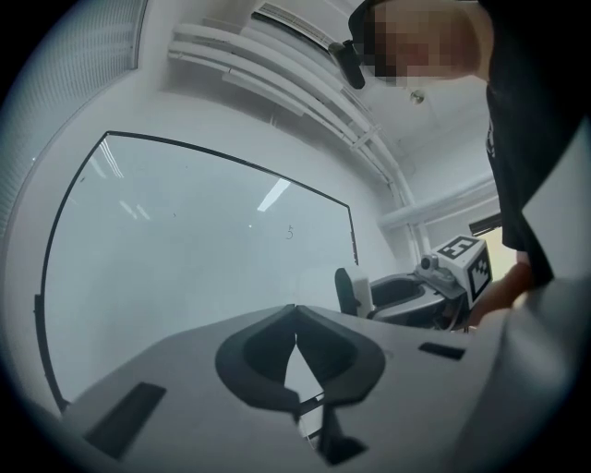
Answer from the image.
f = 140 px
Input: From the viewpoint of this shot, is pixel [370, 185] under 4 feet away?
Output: nope
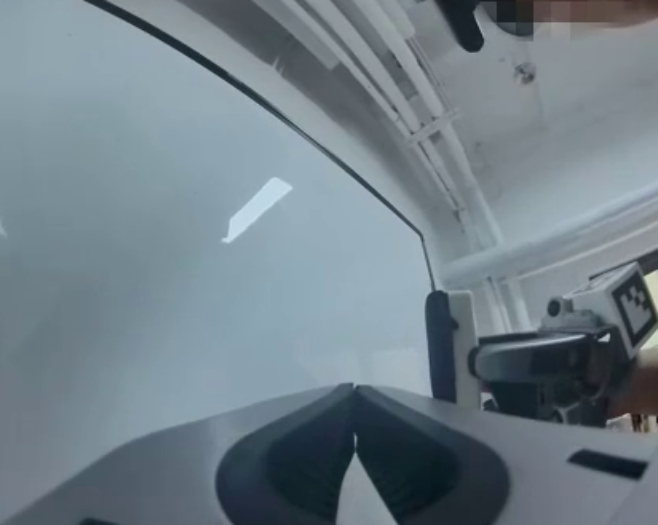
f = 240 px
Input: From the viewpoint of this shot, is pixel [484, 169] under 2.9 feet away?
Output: nope
